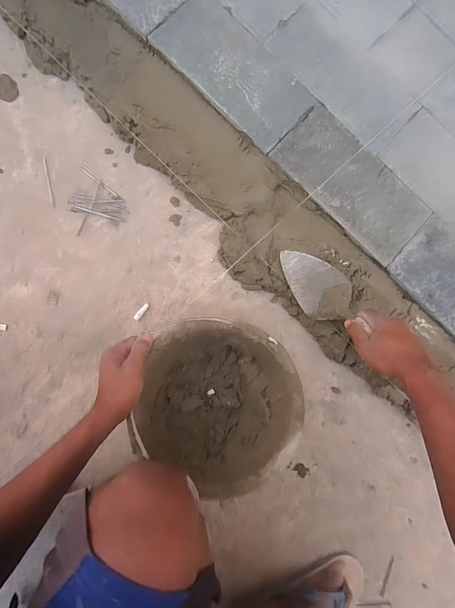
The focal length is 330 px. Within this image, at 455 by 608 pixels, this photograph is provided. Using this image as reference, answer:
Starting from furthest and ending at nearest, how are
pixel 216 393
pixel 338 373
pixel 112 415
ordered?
pixel 338 373 → pixel 216 393 → pixel 112 415

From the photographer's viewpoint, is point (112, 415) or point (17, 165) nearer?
point (112, 415)

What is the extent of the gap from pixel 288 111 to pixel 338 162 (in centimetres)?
13.6

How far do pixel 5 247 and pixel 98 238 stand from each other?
16.8 cm

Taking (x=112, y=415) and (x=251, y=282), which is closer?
(x=112, y=415)

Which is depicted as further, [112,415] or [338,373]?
[338,373]

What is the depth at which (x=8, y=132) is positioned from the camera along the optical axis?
63.2 cm

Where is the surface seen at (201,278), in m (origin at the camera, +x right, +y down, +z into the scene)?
(-0.050, -0.050, 0.649)

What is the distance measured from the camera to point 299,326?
0.660m

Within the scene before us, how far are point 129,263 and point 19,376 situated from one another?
285 mm

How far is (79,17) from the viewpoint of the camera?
61.6 cm

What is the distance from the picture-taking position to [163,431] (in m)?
0.528

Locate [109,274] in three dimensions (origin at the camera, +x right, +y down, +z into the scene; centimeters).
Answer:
(-22.4, -5.5, 63.1)

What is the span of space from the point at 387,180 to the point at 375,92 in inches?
7.08

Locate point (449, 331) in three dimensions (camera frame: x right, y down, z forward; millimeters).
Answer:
(423, 52, 630)

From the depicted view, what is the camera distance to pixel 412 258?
2.043 ft

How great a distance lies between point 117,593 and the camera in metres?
0.228

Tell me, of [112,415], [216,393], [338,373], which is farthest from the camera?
[338,373]

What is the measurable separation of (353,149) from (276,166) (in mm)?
149

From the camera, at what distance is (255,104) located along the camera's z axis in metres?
0.615

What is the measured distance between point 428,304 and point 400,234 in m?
0.141

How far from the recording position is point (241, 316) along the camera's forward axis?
653 millimetres

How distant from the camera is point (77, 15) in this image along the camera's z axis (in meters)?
0.616
